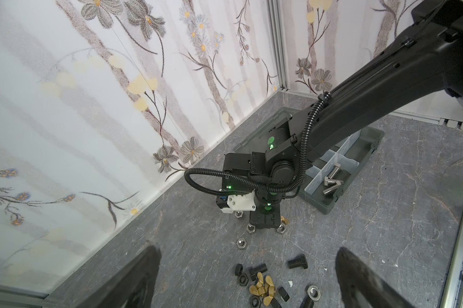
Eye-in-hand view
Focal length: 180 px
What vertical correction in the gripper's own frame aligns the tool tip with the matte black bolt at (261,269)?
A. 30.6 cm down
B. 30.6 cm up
A. 30.6 cm down

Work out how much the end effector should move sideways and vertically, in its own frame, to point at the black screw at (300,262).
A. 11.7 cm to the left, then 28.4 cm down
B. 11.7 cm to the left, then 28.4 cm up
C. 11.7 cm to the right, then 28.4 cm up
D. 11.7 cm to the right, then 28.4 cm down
D. 11.7 cm to the right, then 28.4 cm down

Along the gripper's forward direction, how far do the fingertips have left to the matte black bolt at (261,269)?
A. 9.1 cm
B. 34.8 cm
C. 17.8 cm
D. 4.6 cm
C. 17.8 cm

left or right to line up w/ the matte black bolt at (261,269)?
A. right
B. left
A. right

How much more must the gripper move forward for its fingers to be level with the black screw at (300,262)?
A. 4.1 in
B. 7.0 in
B. 7.0 in

